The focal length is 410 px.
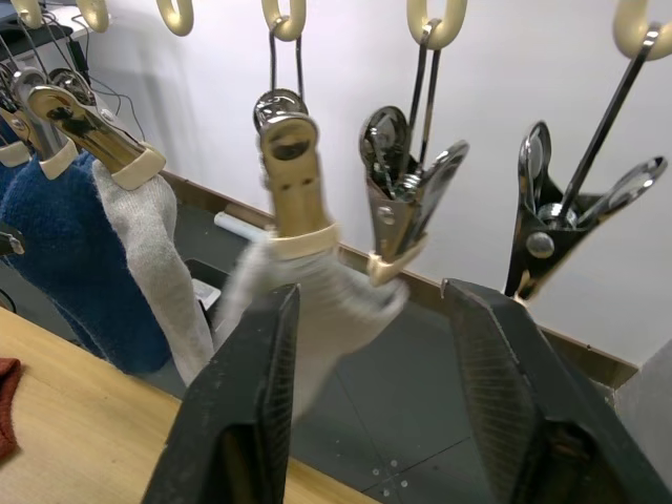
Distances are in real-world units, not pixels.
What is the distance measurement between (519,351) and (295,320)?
0.05m

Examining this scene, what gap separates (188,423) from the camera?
60mm

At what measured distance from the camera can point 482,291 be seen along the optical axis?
9.1 centimetres

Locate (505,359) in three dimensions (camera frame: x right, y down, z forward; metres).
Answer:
(0.029, 0.018, 0.069)

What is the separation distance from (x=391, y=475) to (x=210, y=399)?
1.06 m

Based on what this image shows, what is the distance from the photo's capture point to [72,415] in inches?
12.81

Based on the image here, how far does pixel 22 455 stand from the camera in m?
0.30

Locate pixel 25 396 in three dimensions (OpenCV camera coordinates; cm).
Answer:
(-25.9, 12.0, 33.3)

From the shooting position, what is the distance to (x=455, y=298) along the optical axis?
3.84 inches

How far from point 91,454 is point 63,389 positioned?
6.8 centimetres

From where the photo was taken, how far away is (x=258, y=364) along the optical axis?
0.07 meters

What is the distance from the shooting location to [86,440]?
313 mm

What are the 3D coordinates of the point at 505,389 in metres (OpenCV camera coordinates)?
(0.028, 0.023, 0.068)

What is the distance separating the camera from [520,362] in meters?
0.07

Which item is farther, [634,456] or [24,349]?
[24,349]

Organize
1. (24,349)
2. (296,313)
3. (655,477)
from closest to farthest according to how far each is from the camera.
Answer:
(655,477)
(296,313)
(24,349)

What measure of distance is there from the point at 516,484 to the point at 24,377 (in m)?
0.41

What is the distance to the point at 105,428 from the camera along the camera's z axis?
319 millimetres

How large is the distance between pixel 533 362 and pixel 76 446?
36.2 centimetres

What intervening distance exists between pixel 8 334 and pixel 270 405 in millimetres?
428

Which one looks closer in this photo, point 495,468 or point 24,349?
point 495,468

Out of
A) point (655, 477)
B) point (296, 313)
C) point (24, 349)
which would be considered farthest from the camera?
point (24, 349)
